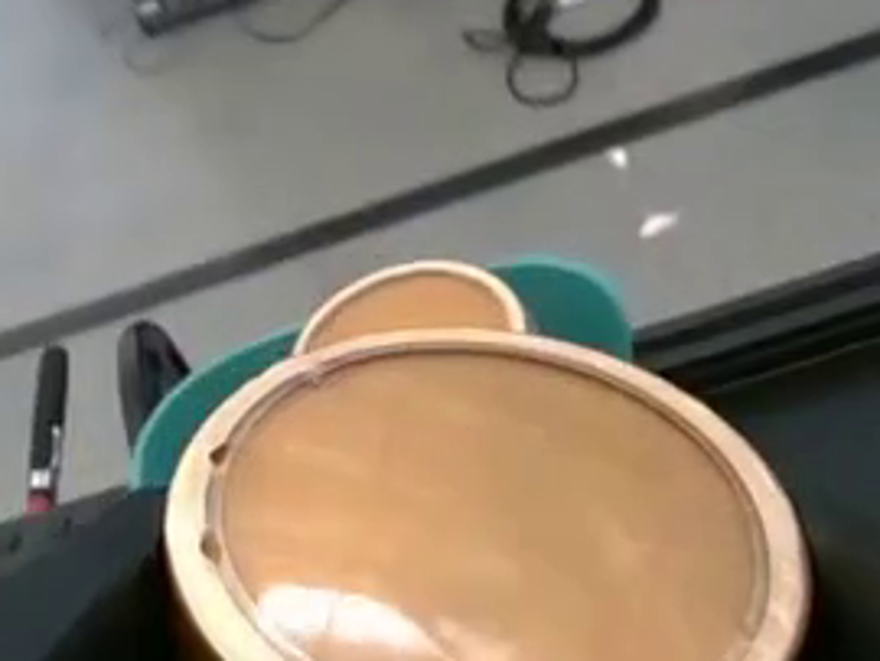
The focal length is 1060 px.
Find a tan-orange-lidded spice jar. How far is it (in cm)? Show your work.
Pixel: (487, 548)
Edge pixels: (184, 634), (800, 634)
Span in the image = 800 - 184 = 616 px
Physical span ≈ 4.9 cm
Distance from the camera = focal length * physical span / span in the image = 1060 * 4.9 / 616 = 8.4 cm
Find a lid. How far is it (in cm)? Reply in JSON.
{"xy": [422, 294], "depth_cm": 26.0}
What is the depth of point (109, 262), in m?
1.957
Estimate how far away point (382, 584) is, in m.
0.088
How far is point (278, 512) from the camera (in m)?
0.093
